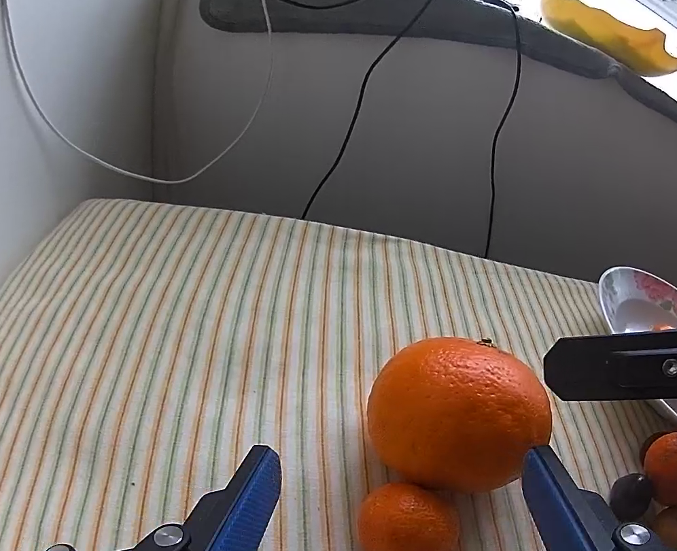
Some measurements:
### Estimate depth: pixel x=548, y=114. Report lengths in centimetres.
approx. 38.6 centimetres

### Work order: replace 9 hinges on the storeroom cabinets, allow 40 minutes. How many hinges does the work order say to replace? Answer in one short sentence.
The work order says to replace 9 hinges.

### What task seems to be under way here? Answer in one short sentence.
The gripper seems to be getting ready to pick up a piece of orange fruit.

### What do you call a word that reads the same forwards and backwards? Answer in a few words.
It's called a palindrome.

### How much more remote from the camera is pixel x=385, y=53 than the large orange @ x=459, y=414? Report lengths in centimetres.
approx. 22.6 centimetres

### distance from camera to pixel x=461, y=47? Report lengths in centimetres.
approx. 35.4 centimetres

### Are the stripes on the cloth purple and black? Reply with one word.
No

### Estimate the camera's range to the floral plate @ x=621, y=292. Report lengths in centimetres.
approx. 26.5 centimetres

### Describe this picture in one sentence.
A gripper is reaching over a striped cloth toward a large orange and a smaller orange fruit, with a flower-patterned dish and more fruit at the right edge.

